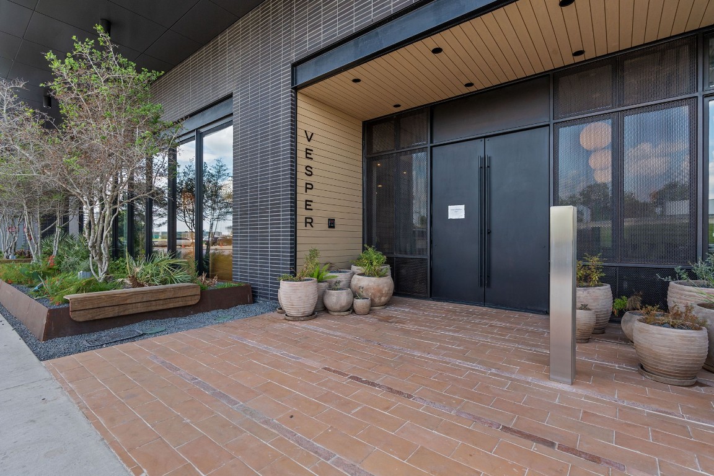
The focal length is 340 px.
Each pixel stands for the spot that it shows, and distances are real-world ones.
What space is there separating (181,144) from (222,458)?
7.39 meters

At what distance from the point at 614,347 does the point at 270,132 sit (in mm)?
5175

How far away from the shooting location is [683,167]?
3.68m

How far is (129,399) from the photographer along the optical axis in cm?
228

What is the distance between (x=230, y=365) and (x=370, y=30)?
13.5ft

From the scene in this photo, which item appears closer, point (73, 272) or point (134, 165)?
point (134, 165)

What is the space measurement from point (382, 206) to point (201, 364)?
4078mm

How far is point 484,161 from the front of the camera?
5.08 m

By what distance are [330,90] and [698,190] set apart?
4.69 m

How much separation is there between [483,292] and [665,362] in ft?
8.81

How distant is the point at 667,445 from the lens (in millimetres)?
1761

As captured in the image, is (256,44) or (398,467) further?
(256,44)

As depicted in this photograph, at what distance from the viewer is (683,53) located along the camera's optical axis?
3.70m

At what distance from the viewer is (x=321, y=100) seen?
5590mm

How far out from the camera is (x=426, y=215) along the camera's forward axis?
559cm

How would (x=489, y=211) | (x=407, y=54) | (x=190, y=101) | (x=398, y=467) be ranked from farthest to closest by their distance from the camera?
(x=190, y=101) → (x=489, y=211) → (x=407, y=54) → (x=398, y=467)

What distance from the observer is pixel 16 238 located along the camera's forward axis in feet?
29.4

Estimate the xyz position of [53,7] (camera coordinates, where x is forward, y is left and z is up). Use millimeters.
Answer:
(5613, 5007, 3811)

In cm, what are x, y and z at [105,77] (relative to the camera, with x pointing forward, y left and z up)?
(436, 323, 205)

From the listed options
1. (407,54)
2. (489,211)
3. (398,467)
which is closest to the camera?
(398,467)

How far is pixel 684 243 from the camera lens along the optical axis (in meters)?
3.66

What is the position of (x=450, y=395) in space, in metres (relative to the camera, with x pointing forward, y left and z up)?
(2.33, -0.64, -1.08)

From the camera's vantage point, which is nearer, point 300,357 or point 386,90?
point 300,357
